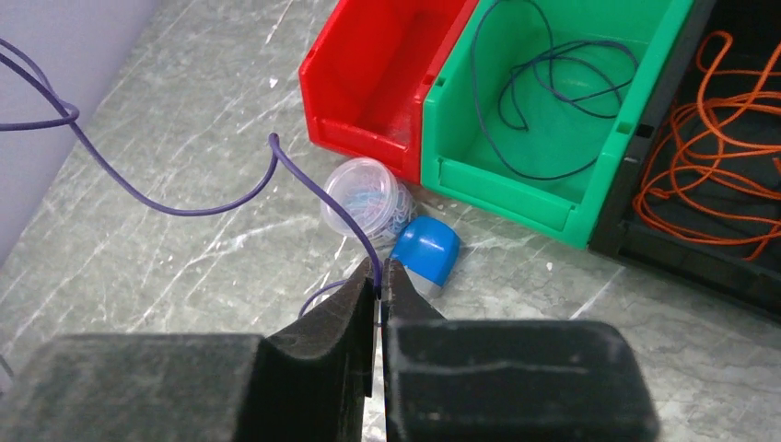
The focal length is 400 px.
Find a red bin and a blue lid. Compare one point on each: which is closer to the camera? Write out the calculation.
Red bin: pixel (378, 54), depth ~ 37.2 cm
Blue lid: pixel (426, 248), depth ~ 29.0 cm
Comparison: 29.0 < 37.2
Answer: blue lid
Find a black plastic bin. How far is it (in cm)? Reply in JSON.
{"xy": [711, 267], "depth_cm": 20.3}
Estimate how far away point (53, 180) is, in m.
0.574
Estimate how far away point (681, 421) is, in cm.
22.1
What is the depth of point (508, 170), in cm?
30.4
